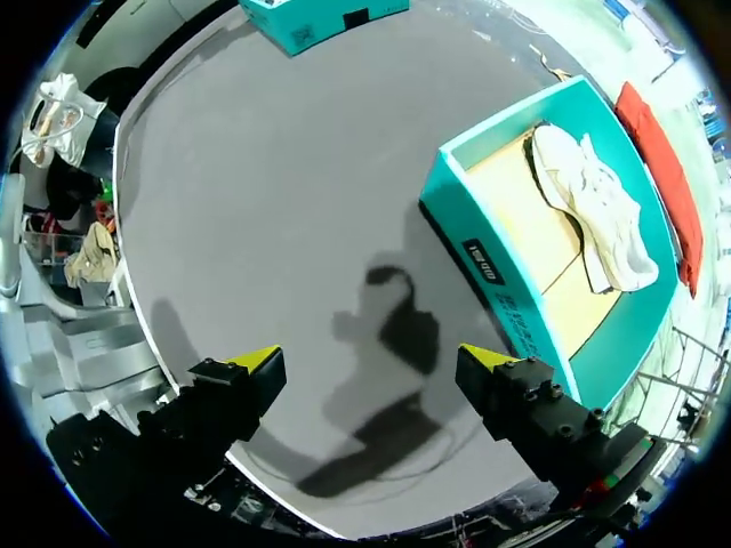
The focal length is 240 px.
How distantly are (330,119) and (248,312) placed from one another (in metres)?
0.323

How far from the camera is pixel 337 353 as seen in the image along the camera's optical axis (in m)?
0.318

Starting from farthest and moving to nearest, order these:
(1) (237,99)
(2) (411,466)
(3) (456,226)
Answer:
(1) (237,99)
(2) (411,466)
(3) (456,226)

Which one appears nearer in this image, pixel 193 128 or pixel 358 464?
pixel 358 464

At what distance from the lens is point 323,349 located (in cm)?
32.0

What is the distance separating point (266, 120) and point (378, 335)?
1.281ft

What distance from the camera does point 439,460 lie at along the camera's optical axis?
11.84 inches

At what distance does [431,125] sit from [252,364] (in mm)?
360

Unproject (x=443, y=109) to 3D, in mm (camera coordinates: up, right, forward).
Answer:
(237, 113, 308)

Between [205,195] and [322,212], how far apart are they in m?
0.235

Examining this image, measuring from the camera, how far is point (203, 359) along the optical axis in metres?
0.344

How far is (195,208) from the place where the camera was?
348 millimetres

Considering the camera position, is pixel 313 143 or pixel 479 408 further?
pixel 313 143

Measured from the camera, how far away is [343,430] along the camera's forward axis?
1.042ft

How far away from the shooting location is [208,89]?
360 millimetres

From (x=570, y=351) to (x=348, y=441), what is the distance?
1.291 ft

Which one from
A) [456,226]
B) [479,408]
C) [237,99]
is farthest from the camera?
[237,99]

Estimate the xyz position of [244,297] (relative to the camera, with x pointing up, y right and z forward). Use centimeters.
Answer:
(-5.3, -19.2, 33.4)

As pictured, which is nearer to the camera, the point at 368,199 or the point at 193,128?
the point at 368,199

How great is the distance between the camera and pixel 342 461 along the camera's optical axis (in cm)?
31.9

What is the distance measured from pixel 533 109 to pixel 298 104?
1.148 feet

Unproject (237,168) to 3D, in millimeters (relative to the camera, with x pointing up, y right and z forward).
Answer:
(158, -224, 340)

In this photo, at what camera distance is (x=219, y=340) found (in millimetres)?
339
